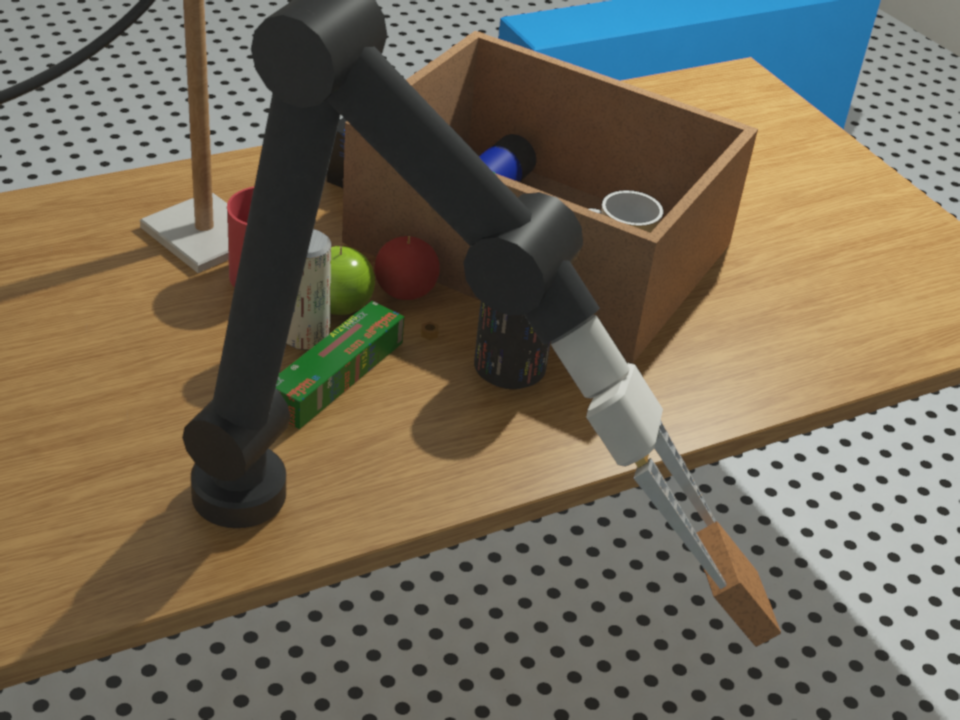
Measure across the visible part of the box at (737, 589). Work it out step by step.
Real size ≈ 10.1 cm
Edges: (705, 528), (765, 641)
Apparent size = √((765 − 705)² + (641 − 528)²) = 128 px
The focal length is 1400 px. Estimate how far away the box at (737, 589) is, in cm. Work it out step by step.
Distance from the camera = focal length × real size / apparent size = 1400 × 10.1 / 128 = 110.5 cm
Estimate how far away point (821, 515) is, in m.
2.459
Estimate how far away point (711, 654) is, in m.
2.199
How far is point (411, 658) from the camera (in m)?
2.142
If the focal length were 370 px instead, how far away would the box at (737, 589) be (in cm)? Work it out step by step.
Distance from the camera = focal length × real size / apparent size = 370 × 10.1 / 128 = 29.2 cm
